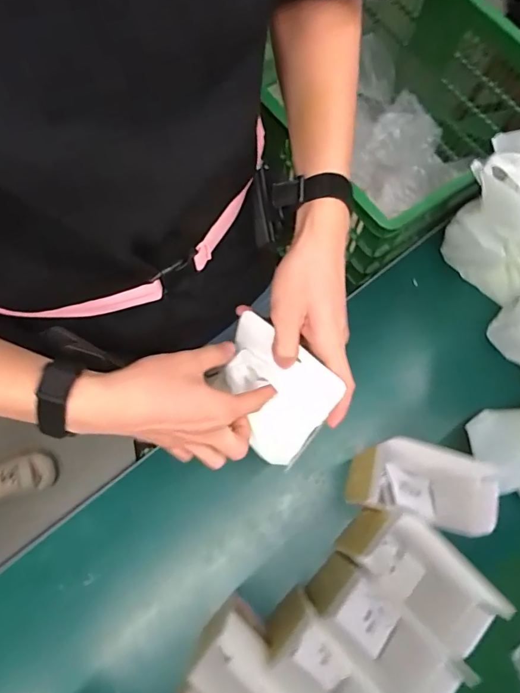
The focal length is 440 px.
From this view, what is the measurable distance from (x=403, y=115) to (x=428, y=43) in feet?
0.448

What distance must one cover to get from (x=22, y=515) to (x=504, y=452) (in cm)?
149.3

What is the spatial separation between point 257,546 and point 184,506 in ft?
0.411

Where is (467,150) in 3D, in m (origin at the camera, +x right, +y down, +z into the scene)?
(0.474, -0.446, 1.030)

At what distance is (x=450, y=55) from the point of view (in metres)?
0.936

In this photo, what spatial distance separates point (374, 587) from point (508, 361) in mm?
394

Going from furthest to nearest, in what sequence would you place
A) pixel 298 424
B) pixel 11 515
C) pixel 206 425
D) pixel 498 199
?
pixel 11 515 > pixel 498 199 > pixel 298 424 > pixel 206 425

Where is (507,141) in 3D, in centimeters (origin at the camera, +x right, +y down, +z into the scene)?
(33.3, -27.6, 60.9)

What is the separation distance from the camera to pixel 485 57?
87.0cm

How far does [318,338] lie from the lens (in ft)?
1.232

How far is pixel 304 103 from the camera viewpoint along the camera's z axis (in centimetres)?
38.9

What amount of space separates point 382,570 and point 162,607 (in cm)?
30.4

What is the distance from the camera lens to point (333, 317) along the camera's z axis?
1.235 feet

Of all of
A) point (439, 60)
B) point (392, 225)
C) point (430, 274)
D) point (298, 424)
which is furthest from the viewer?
point (439, 60)

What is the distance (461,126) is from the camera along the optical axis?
1.038 metres

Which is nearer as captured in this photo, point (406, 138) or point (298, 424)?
point (298, 424)

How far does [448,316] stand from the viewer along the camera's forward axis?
29.00 inches

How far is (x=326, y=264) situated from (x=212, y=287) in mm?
140

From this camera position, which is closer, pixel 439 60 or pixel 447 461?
pixel 447 461

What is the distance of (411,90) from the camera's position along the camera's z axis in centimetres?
102.5

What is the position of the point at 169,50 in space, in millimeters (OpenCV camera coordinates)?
(-48, -156, 238)

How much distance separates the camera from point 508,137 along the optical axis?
0.609m
